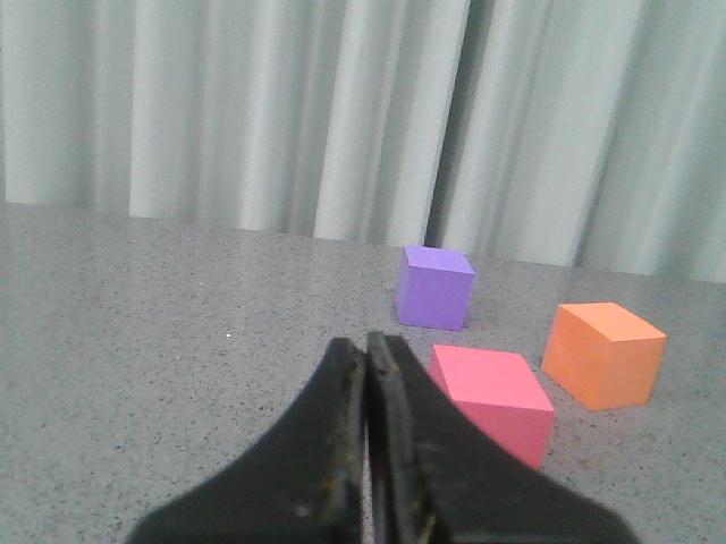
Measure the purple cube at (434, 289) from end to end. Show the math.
Actual span ~ 7.8 cm
Opposite edges: (429, 327), (440, 248)
Span in pixels = sqrt((440 - 429)**2 + (327 - 248)**2) = 80 px
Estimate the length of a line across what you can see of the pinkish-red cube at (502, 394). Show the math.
Actual span ~ 7.8 cm
Opposite edges: (453, 345), (548, 440)
Span in pixels = sqrt((548 - 453)**2 + (440 - 345)**2) = 134 px
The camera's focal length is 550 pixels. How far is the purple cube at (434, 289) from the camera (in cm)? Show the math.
Distance from the camera = focal length * actual span / span in pixels = 550 * 7.8 / 80 = 53.6 cm
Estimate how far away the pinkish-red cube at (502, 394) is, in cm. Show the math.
Distance from the camera = focal length * actual span / span in pixels = 550 * 7.8 / 134 = 32.0 cm
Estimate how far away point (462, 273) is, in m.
0.506
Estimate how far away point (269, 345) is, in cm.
45.0
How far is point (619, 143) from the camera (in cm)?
74.5
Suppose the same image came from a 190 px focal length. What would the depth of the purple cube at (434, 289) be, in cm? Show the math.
Distance from the camera = focal length * actual span / span in pixels = 190 * 7.8 / 80 = 18.5 cm
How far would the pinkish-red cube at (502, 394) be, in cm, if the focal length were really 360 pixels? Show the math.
Distance from the camera = focal length * actual span / span in pixels = 360 * 7.8 / 134 = 21.0 cm
